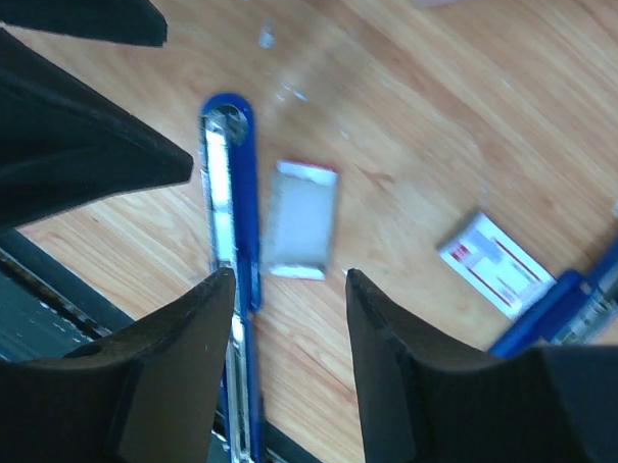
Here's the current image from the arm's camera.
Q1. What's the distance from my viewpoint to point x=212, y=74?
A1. around 260 mm

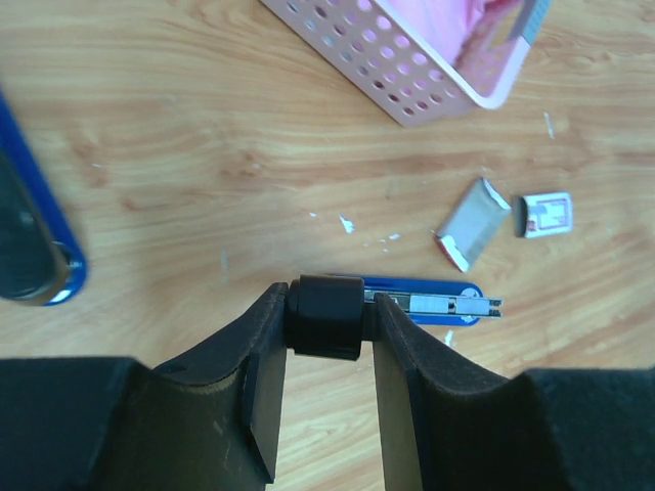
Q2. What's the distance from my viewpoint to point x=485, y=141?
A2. around 359 mm

